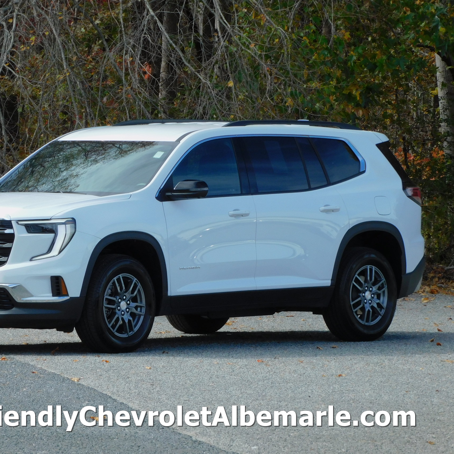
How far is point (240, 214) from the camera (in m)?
41.871
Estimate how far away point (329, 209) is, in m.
42.684
